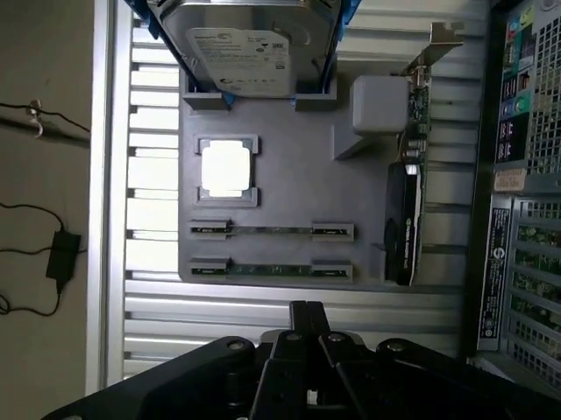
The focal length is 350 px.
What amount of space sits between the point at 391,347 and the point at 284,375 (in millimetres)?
37

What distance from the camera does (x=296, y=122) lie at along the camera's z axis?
1.035 feet

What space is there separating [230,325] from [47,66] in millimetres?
1325

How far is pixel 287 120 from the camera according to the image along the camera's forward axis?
1.036 feet

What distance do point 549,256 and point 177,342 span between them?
1.077 ft

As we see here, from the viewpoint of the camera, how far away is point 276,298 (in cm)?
33.2

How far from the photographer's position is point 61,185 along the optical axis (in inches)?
47.72

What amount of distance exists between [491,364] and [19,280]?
1.475m

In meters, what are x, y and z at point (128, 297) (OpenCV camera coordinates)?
(-0.149, 0.082, 0.337)

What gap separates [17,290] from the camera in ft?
4.072

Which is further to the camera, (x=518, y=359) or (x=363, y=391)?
(x=518, y=359)

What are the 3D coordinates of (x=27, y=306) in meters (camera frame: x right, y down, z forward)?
(-0.919, 0.338, 1.242)

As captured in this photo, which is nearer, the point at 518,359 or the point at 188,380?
the point at 188,380

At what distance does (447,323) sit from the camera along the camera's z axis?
32.9 centimetres

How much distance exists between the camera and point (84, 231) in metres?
1.217

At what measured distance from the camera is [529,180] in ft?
0.842

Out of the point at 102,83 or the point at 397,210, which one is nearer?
the point at 397,210

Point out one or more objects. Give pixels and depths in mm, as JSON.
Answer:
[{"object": "green expansion card", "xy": [406, 218], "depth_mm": 245}, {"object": "square processor chip", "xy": [227, 168], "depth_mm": 306}, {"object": "ram", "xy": [270, 270], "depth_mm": 312}, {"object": "hard drive", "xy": [242, 52], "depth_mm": 222}]
